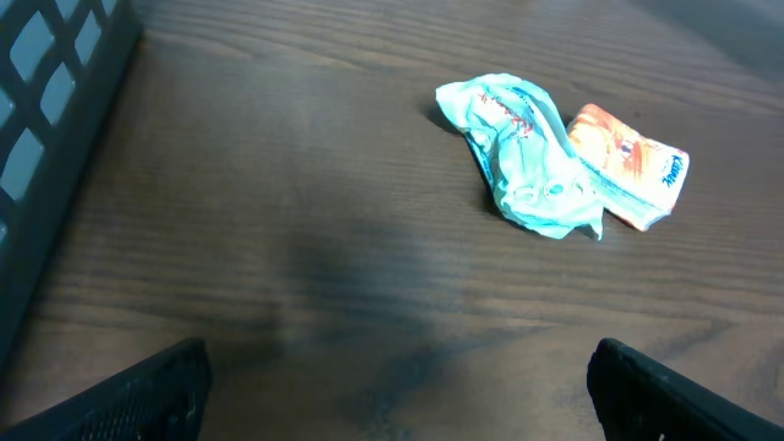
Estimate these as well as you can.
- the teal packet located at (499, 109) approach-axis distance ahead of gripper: 15.9 cm
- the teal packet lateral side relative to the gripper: right
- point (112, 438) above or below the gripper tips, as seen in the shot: below
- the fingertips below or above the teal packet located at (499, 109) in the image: below
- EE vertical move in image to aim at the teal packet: up
